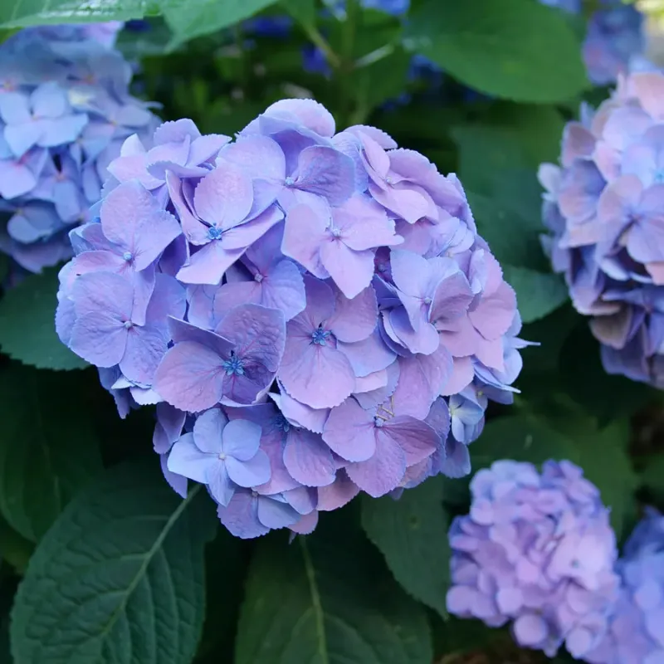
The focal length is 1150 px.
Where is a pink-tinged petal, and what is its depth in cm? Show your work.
Pixel: (138, 223)
Edges: (113, 190), (160, 252)
Apparent span = √((160 - 113)² + (252 - 190)²) = 78 px
Real span ≈ 2.6 cm
Depth = focal length · real span / apparent span = 1150 · 2.6 / 78 = 38.3 cm
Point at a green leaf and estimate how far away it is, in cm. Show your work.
Pixel: (413, 540)
Edges: (400, 499), (441, 615)
Apparent span = √((441 - 400)² + (615 - 499)²) = 123 px
Real span ≈ 5.0 cm
Depth = focal length · real span / apparent span = 1150 · 5.0 / 123 = 46.7 cm
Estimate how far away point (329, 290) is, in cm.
36.5
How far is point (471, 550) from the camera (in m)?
0.52
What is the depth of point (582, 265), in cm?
51.9
